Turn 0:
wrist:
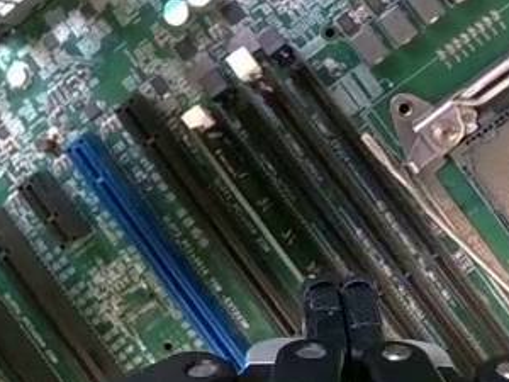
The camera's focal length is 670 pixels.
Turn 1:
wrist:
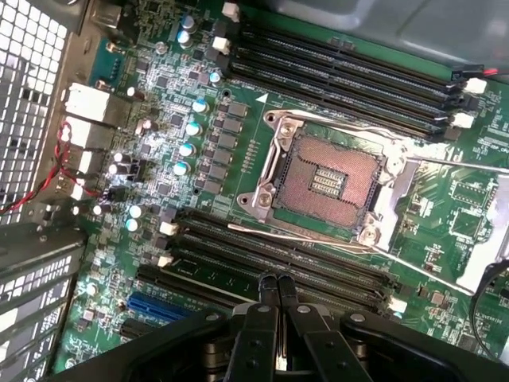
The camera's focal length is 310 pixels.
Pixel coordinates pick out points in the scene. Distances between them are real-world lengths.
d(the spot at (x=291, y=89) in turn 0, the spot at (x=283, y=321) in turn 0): 0.070 m.
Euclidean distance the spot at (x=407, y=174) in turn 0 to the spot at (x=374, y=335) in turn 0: 0.083 m.
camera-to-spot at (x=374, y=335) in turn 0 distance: 0.128 m.
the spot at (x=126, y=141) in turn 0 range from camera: 0.216 m.
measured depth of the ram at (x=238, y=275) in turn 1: 0.203 m.
